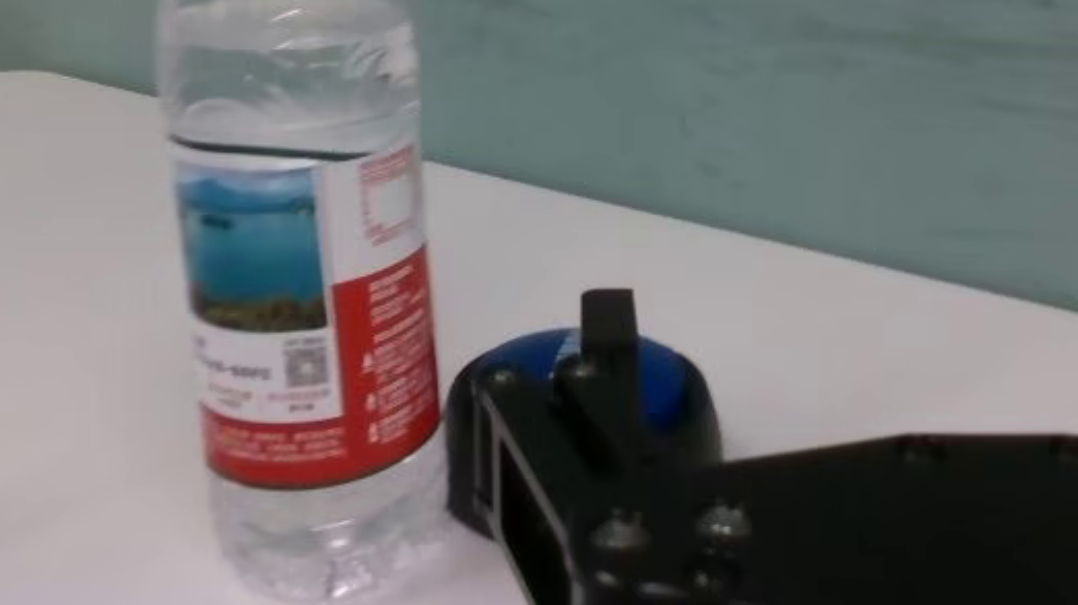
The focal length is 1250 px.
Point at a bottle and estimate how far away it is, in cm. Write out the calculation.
Pixel: (290, 85)
Edge pixels: (177, 160), (417, 140)
Apparent size = sqrt((417 - 177)**2 + (160 - 140)**2) = 241 px
Physical size ~ 5.8 cm
Depth = focal length * physical size / apparent size = 1250 * 5.8 / 241 = 30.1 cm
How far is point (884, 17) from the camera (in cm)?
51.8
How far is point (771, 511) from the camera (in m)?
0.11
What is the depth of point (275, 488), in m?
0.31
